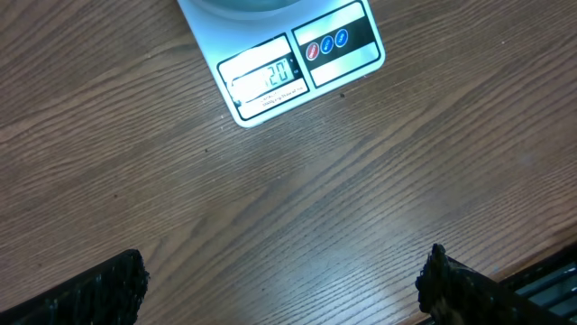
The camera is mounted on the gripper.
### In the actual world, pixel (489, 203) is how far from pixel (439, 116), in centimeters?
~10.7 cm.

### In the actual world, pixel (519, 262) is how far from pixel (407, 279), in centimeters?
~12.3 cm.

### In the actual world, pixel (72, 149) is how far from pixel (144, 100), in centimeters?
~8.5 cm.

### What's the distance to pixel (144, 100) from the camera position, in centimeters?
~27.8 cm.

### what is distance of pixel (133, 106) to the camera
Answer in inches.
~11.0 in.

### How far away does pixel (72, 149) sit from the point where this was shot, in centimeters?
~27.9 cm.

